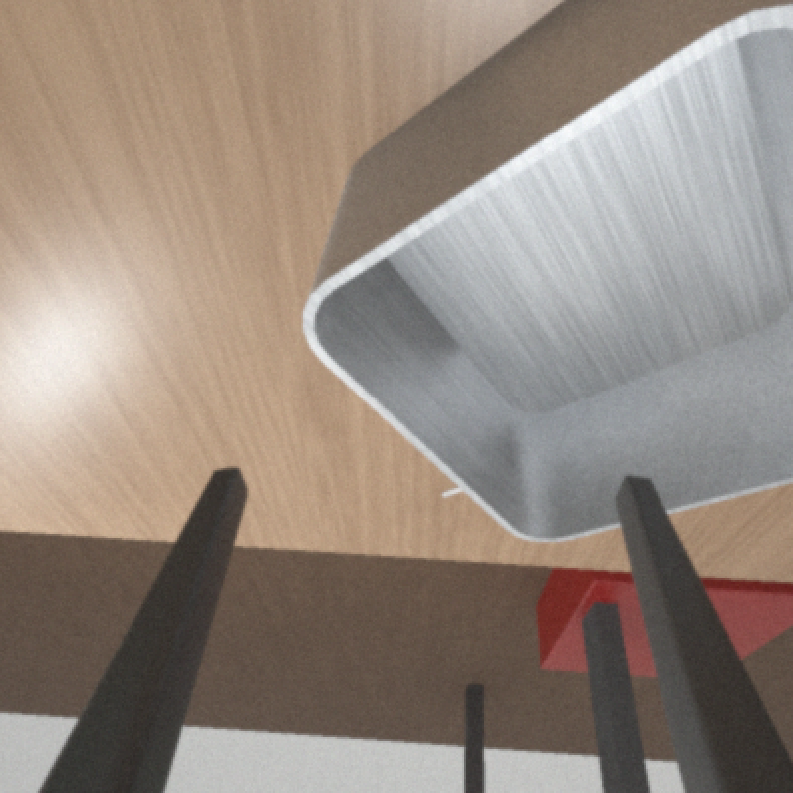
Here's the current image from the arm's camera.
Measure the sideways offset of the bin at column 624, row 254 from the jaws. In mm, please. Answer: That's 66 mm to the right.
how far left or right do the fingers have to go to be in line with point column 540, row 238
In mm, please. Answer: Looks like 36 mm to the right.
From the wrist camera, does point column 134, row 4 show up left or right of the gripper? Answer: Going by the photo, left.
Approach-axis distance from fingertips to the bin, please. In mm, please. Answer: That'd be 95 mm.
